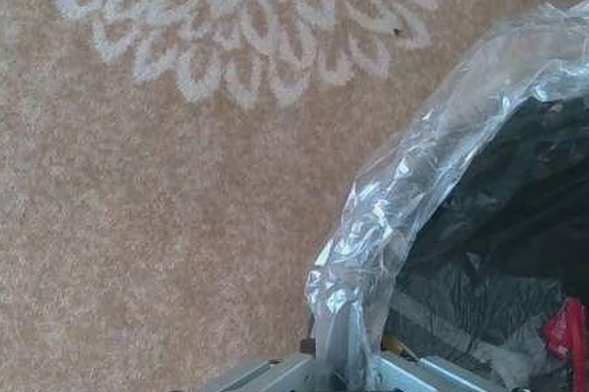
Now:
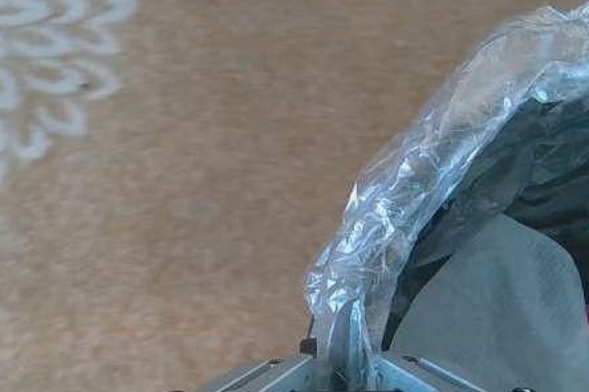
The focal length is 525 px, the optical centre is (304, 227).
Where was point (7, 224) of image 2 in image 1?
[295, 139]
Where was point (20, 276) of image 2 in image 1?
[295, 193]
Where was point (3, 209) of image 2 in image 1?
[295, 124]
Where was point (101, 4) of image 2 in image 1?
out of view
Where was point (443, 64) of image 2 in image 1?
out of view
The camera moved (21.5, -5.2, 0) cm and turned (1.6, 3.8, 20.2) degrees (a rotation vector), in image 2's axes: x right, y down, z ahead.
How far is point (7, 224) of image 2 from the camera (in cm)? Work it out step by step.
Same point in image 1: (295, 139)
Lens distortion: small
Without the rotation = (295, 139) rotated by (-1.6, -3.8, -20.2) degrees = (234, 168)
Disparity in x = 234 − 7 = 227 px
Pixels from centre = 234 − 304 = -70 px
Depth = (focal length × move right − pixels from centre × move ahead) ÷ disparity = (525 × 21.5 − (-70) × 0) ÷ 227 = (11287.5 − 0) ÷ 227 = 11287.5 ÷ 227 = 49.7 cm
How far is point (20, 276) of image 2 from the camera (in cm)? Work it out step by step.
Same point in image 1: (295, 193)
Lens distortion: small
Without the rotation = (295, 193) rotated by (-1.6, -3.8, -20.2) degrees = (252, 219)
Disparity in x = 252 − 20 = 232 px
Pixels from centre = 252 − 304 = -52 px
Depth = (focal length × move right − pixels from centre × move ahead) ÷ disparity = (525 × 21.5 − (-52) × 0) ÷ 232 = (11287.5 − 0) ÷ 232 = 11287.5 ÷ 232 = 48.7 cm
